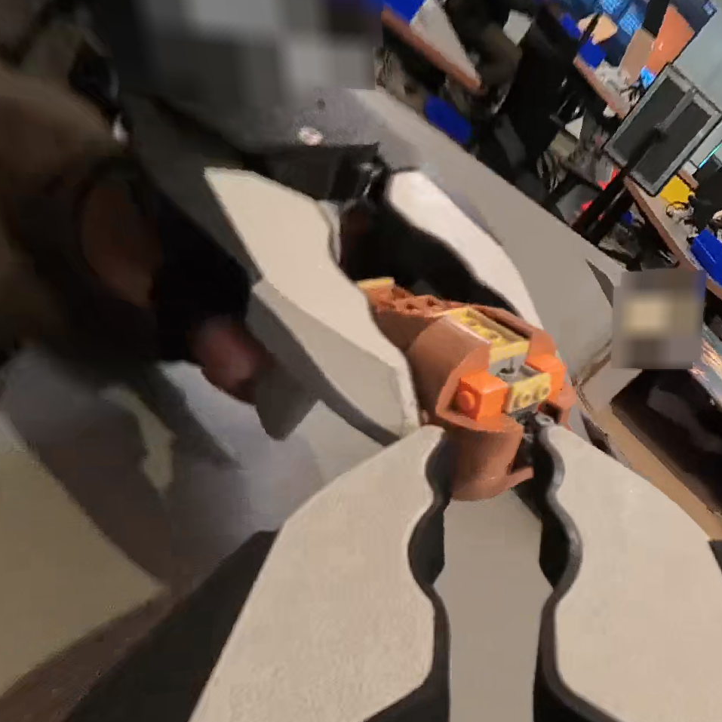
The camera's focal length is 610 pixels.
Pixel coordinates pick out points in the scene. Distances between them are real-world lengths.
The Euclidean distance from pixel 451,114 to pixel 13,46 measures 2.695 meters.
When pixel 39,99 and pixel 527,13 are compared by camera distance, the farther is pixel 527,13.
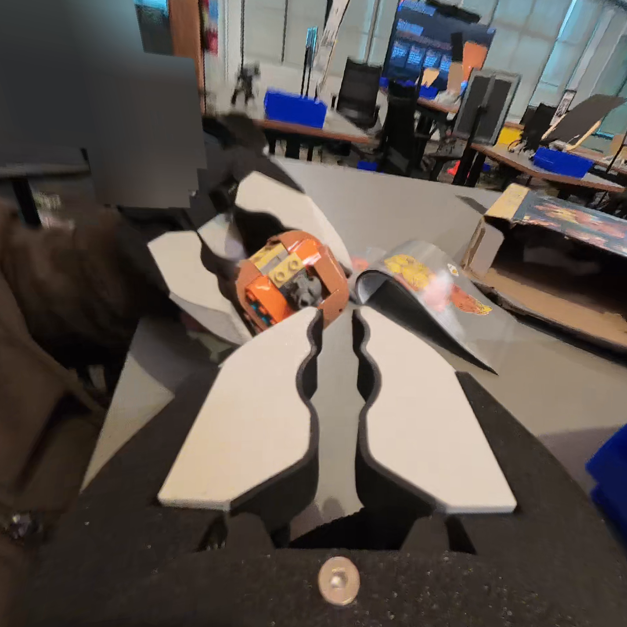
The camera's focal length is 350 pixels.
The Euclidean distance from pixel 407,270 to pixel 94,506 measures 0.324 meters.
When pixel 411,160 and pixel 94,506 are compared by camera distance, the farther is pixel 411,160.
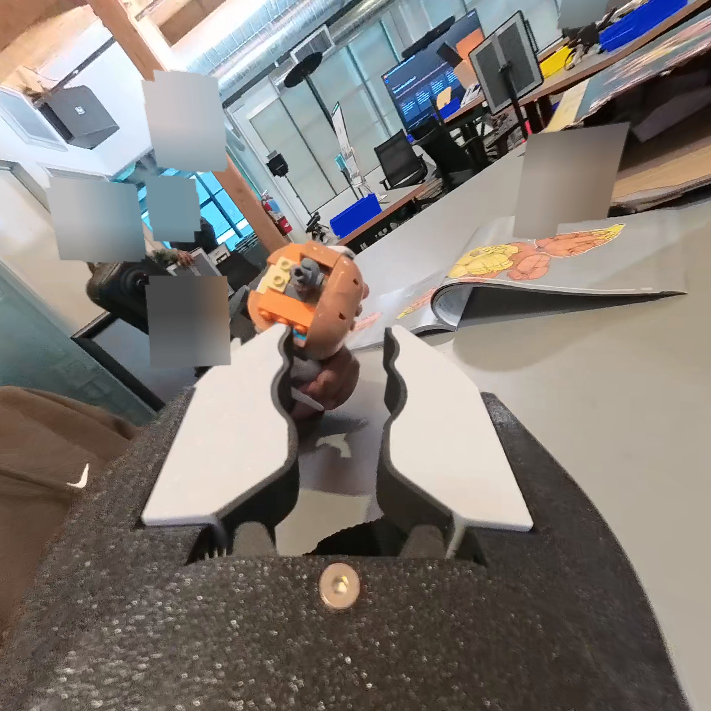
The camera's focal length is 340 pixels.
The Euclidean distance from pixel 168,11 to pixel 80,145 measures 1.912 meters.
When pixel 237,492 and pixel 622,490 are compared by camera distance, the farther is pixel 622,490.
